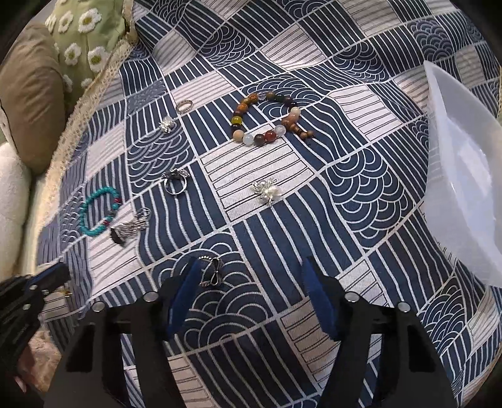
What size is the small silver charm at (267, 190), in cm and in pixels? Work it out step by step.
Real size ≈ 1.7 cm
Opposite edges: (257, 195), (278, 187)
Apparent size = √((278 − 257)² + (195 − 187)²) = 22 px
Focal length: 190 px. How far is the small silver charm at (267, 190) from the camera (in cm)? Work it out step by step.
Depth = focal length × real size ÷ apparent size = 190 × 1.7 ÷ 22 = 14.7 cm
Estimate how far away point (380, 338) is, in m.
0.092
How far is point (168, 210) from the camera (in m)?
0.150
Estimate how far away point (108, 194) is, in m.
0.168
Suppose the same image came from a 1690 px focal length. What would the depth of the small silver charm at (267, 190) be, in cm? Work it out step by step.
Depth = focal length × real size ÷ apparent size = 1690 × 1.7 ÷ 22 = 130.6 cm
